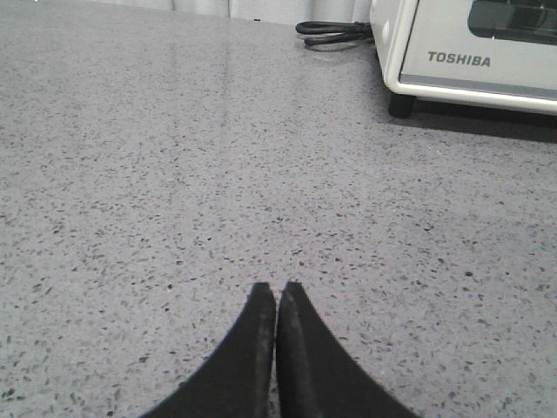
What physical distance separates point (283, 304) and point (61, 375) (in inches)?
3.73

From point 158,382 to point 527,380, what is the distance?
0.127 meters

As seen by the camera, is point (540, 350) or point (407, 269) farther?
point (407, 269)

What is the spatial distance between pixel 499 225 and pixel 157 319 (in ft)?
0.566

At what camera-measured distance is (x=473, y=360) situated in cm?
15.6

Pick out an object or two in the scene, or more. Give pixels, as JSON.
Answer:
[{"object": "black power cord", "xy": [336, 28]}]

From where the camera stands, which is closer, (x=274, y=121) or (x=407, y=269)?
(x=407, y=269)

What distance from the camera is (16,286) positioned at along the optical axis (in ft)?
0.573

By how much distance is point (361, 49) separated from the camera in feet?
1.564

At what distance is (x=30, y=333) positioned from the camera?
15.7 centimetres

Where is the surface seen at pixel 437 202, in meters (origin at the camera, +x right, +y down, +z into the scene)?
(0.087, 0.006, 0.237)

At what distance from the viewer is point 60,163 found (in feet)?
0.825

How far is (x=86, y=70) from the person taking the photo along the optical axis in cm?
37.8

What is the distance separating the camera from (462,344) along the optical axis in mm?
162

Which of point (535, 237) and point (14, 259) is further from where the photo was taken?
point (535, 237)

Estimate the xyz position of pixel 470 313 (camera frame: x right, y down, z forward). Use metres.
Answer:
(0.077, 0.049, 0.174)

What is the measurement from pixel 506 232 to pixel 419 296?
71 mm

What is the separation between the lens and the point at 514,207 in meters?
0.236
